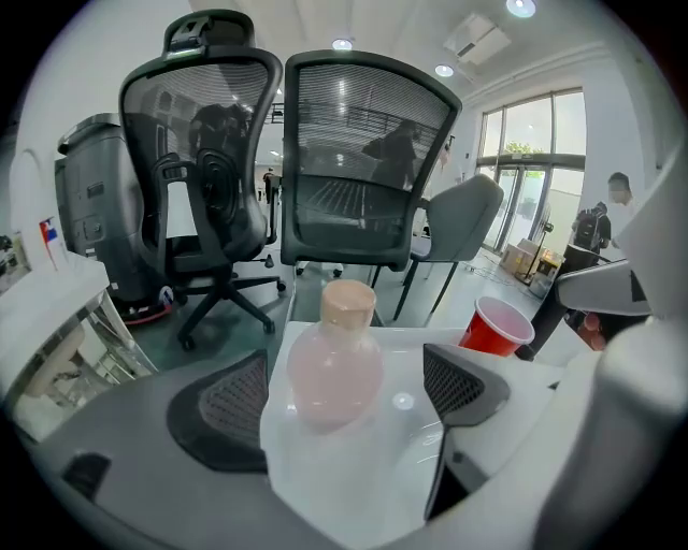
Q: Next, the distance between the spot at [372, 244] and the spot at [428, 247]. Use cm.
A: 31.1 centimeters
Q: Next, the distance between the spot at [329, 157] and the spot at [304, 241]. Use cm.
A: 25.7 centimeters
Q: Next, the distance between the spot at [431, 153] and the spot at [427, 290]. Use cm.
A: 108.6 centimeters
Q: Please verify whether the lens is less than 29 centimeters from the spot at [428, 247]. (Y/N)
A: N
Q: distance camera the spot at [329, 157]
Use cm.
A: 39.9 centimeters
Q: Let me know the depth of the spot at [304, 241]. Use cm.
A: 49.2 centimeters
